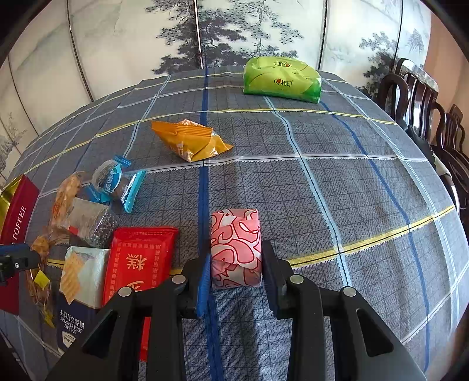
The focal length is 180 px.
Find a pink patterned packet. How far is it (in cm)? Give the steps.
Position in the image: (235, 232)
Edge pixels: (211, 248), (261, 248)
Span in pixels = 261 - 211 = 50 px
Physical span ≈ 3.0 cm
Depth = focal length * physical span / span in pixels = 180 * 3.0 / 50 = 10.8 cm
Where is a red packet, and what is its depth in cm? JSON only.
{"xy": [139, 263], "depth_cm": 11.0}
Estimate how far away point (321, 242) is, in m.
0.13
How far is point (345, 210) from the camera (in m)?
0.14
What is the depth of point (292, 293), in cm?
7.0
